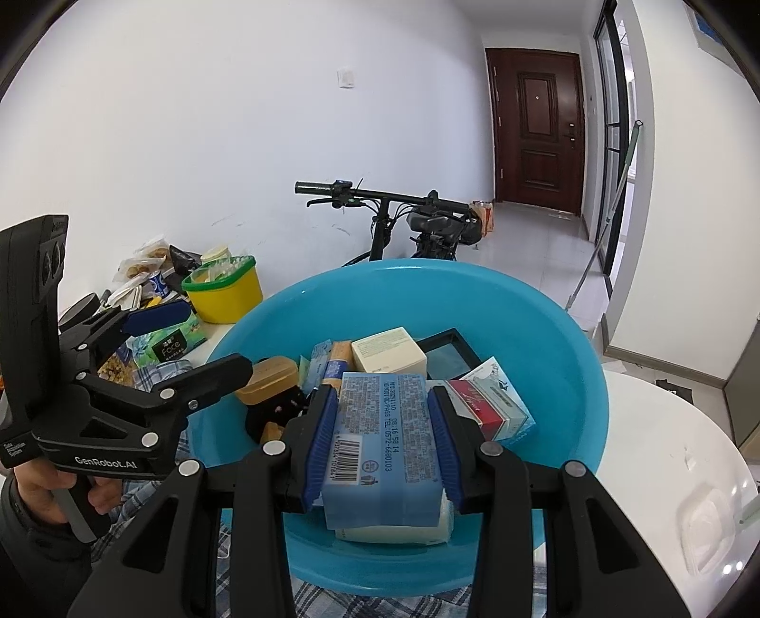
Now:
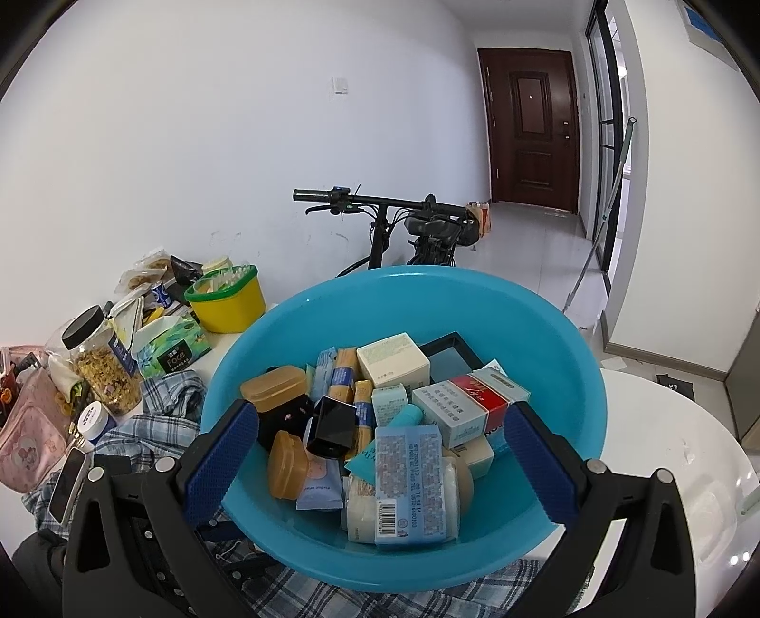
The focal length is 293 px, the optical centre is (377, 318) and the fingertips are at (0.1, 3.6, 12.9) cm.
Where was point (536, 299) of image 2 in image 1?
[538, 295]
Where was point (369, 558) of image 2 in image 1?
[355, 558]
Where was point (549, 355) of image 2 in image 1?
[551, 354]
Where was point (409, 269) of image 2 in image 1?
[409, 262]
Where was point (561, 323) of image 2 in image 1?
[563, 321]
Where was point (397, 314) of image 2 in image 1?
[396, 308]
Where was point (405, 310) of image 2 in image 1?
[405, 303]
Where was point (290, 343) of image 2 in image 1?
[285, 335]
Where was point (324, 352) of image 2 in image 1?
[319, 345]
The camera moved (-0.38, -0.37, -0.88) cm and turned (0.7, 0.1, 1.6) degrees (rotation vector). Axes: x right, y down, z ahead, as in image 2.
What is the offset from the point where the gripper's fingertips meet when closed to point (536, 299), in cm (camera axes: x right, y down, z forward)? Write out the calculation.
Same point in image 1: (538, 295)
Lens distortion: too large to triangulate
Depth by eye ~ 27.9 cm
Right of the camera ~ 16.9 cm
Down from the camera ~ -2.0 cm
From the fingertips = (right, down, depth) - fingertips = (16.9, -2.0, 27.9) - (0.1, 3.6, 12.9) = (16.8, -5.6, 15.0) cm
Between the fingers? no
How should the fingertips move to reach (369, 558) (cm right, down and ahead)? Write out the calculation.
Same point in image 1: (355, 558)
Lens distortion: too large to triangulate
Depth by eye ~ 11.2 cm
Right of the camera ~ -0.4 cm
Down from the camera ~ 12.3 cm
From the fingertips = (right, down, depth) - fingertips = (-0.4, 12.3, 11.2) - (0.1, 3.6, 12.9) = (-0.5, 8.7, -1.7) cm
Between the fingers? no
